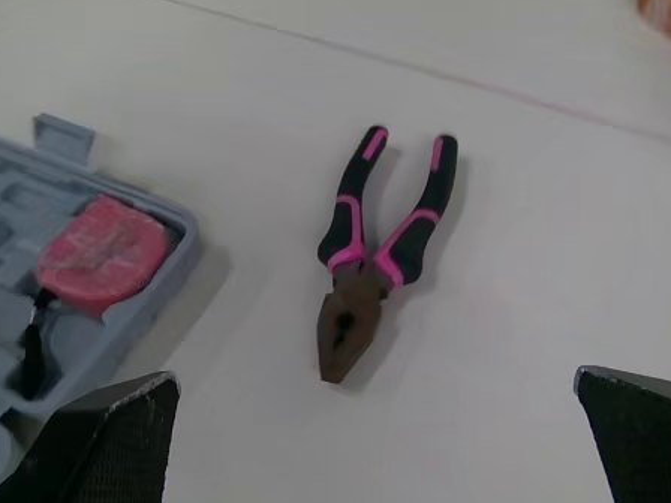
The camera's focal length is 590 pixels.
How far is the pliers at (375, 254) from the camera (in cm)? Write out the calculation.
Real size ≈ 4.8 cm
Endpoints: (324, 237), (421, 270)
Size in the image = √((421 - 324)² + (270 - 237)²) = 102 px
Distance from the camera = focal length · real size / size in the image = 590 · 4.8 / 102 = 27.8 cm
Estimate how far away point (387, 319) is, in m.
0.264
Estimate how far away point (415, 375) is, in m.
0.249
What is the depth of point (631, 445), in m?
0.086
